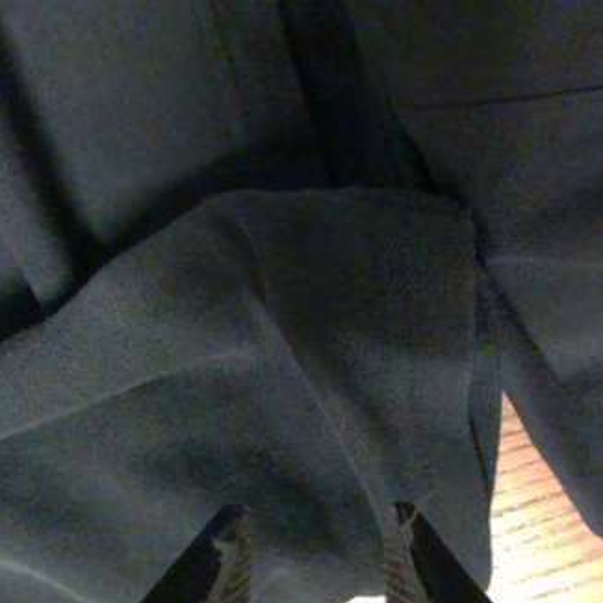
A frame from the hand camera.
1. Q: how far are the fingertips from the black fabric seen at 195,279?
Roughly 0.059 m.
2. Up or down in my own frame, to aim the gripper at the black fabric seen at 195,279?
Up.
